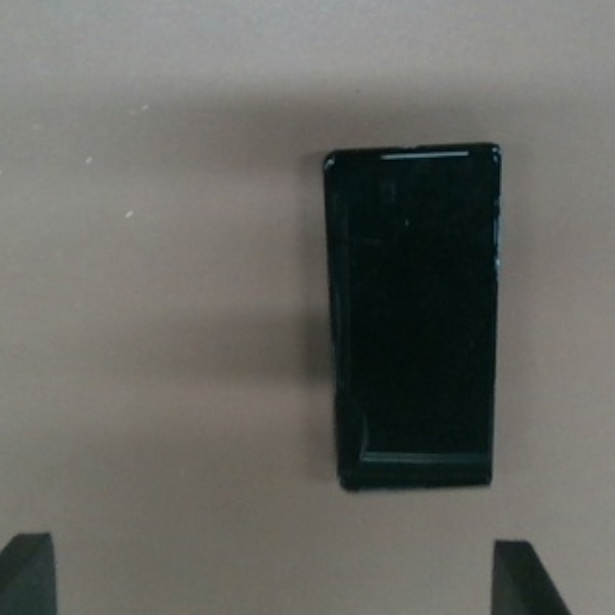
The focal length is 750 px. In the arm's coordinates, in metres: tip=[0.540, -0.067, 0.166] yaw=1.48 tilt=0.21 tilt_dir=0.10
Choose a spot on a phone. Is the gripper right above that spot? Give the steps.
Phone: pixel (412, 214)
Where the gripper would land: (284, 299)
Gap right in the picture ≈ 0.053 m
Gap up in the picture ≈ 0.040 m
Picture right, in the arm's axes = (cos(yaw), sin(yaw)) = (cos(1.48), sin(1.48)) = (0.091, 0.996)
Picture up, in the arm's axes = (-sin(yaw), cos(yaw)) = (-0.996, 0.091)
Move = gap right * picture right + gap up * picture up = 0.053 * (0.091, 0.996) + 0.040 * (-0.996, 0.091) = (-0.035, 0.056) m
New position = tip + move = (0.540, -0.067) + (-0.035, 0.056) = (0.505, -0.011) m
Distance to move = sqrt((-0.035)^2 + 0.056^2) = 0.066 m
Lined up (within 0.02 m)? 0.066 >= 0.02, so no
